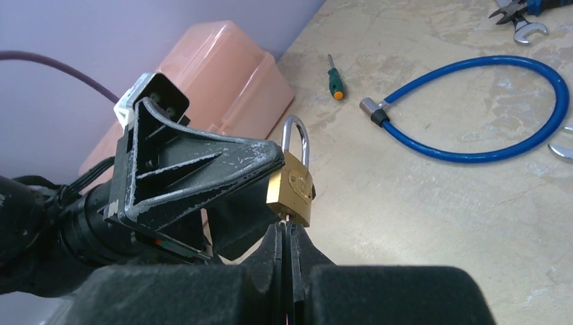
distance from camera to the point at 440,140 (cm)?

Roughly 40.2 centimetres.

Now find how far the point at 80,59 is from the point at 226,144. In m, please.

About 0.582 metres apart.

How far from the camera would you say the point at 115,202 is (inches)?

It's about 6.1 inches away.

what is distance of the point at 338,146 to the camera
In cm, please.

About 50.6 centimetres.

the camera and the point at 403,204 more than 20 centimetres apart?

yep

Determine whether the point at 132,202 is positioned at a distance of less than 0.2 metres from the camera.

yep

